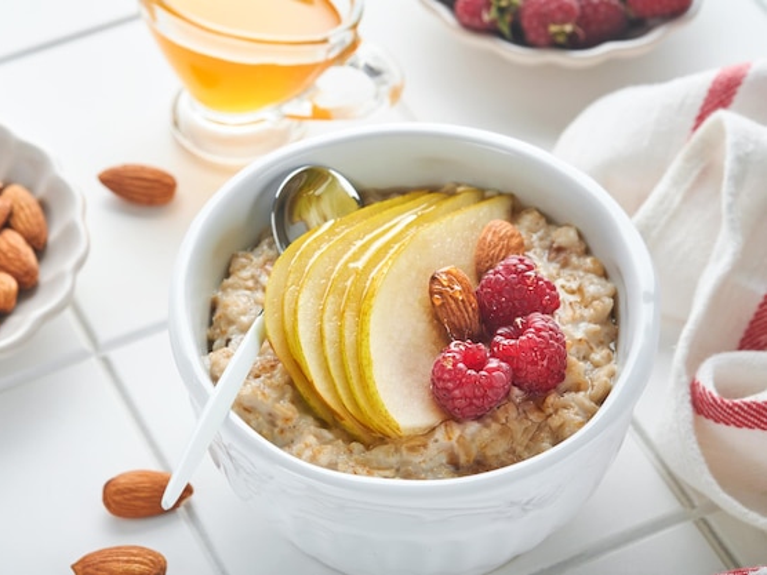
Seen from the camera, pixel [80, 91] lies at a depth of 0.73 metres.
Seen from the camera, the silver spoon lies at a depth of 0.60 metres.
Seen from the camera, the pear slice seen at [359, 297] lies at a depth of 0.57 metres.
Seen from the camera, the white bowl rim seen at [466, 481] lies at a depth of 0.53 metres.
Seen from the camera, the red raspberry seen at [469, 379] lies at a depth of 0.54 metres.
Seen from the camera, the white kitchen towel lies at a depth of 0.64 metres.
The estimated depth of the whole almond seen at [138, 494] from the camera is 0.61 metres.
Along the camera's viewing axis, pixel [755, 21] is 0.76 metres out.
